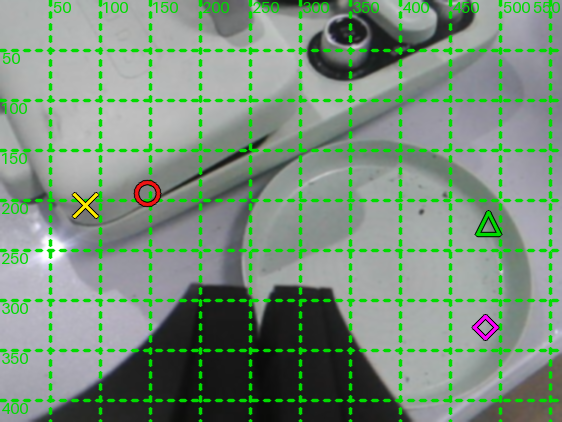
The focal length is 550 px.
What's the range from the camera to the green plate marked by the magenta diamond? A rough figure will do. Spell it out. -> three hundred fifty-six millimetres
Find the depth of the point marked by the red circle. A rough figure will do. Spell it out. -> three hundred fourteen millimetres
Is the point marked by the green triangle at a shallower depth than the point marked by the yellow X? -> no
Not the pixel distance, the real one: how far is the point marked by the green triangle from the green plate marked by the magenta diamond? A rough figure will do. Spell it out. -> seventy-four millimetres
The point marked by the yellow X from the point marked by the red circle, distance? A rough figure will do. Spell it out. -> thirty-five millimetres
